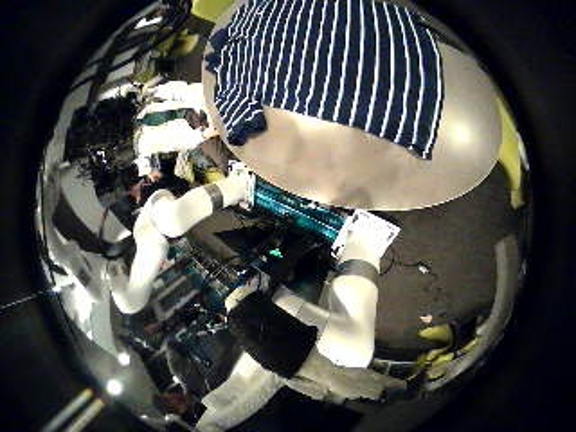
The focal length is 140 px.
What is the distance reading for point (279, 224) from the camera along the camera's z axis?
0.441 meters

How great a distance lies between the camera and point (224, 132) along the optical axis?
37.1 centimetres

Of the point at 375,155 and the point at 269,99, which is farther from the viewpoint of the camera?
the point at 269,99

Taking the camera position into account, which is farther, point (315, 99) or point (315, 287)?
point (315, 287)

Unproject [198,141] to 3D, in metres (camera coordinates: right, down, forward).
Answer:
(-0.531, -0.450, 0.709)

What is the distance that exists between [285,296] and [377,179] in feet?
0.858

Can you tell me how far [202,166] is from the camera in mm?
1325

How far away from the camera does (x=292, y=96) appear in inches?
8.79

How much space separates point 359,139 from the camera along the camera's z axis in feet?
0.681

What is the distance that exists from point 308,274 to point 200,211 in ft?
1.175

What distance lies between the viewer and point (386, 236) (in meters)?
0.296

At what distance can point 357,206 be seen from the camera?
261 millimetres

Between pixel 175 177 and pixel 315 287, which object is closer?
pixel 315 287

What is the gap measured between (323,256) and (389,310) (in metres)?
1.793

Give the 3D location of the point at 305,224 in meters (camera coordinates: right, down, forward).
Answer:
(0.071, 0.037, 0.437)

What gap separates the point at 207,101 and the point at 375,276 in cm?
68.4

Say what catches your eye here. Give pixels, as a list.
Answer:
- navy-and-white striped knit shirt (342, 63)

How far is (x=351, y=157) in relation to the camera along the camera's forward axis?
229 millimetres
